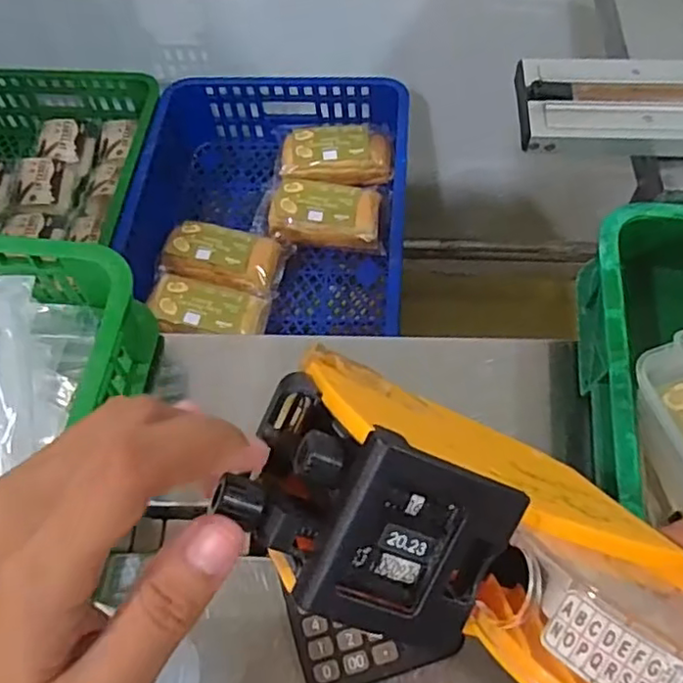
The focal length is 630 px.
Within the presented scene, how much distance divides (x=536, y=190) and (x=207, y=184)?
2.838 ft

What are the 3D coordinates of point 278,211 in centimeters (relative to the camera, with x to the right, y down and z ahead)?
(-10.4, -21.3, 102.9)

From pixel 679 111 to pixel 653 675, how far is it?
509 mm

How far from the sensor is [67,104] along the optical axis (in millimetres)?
1141

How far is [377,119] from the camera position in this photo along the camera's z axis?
1.10 m

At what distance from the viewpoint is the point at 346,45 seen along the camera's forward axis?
1.31m

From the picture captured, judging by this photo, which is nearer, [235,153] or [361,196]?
[361,196]

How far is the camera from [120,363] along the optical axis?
53.8 cm

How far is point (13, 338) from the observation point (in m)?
0.50

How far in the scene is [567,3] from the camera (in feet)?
3.62

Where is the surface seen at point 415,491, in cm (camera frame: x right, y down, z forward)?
(2.1, 4.3, 18.0)

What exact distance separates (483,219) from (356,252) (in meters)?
0.62

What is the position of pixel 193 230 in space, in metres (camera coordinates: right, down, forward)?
(-0.238, -0.179, 1.008)

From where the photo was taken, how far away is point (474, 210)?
5.127 ft

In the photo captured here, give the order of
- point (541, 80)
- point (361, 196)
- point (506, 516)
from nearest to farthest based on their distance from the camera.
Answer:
point (506, 516) < point (541, 80) < point (361, 196)

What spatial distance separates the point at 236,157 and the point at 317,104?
18.3 cm

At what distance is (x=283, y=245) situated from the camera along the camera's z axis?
1.04 m

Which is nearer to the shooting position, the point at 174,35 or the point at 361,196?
the point at 361,196

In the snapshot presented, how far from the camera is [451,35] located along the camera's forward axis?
126.0 cm

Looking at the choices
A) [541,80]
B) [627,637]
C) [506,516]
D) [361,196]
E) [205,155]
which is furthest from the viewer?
[205,155]

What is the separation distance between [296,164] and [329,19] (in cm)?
39.7

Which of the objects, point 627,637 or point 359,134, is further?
point 359,134

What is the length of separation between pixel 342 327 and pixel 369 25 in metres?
0.68
